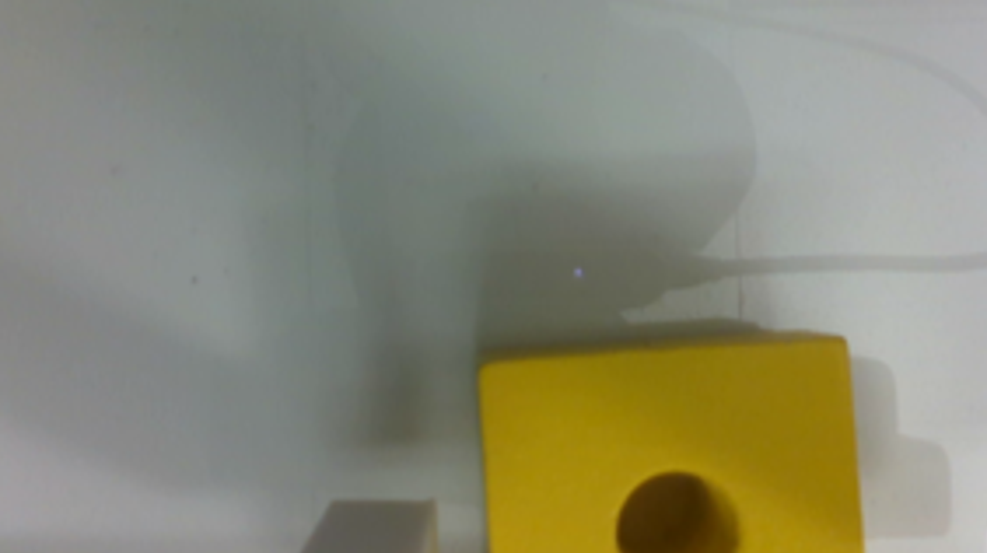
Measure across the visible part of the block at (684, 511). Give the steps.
Real size ≈ 4.9 cm
Endpoints: (491, 524), (858, 501)
Size in pixels = sqrt((858 - 491)^2 + (524 - 501)^2) = 368 px
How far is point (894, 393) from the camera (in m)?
0.176
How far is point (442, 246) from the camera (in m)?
0.173
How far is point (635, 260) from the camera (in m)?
0.174
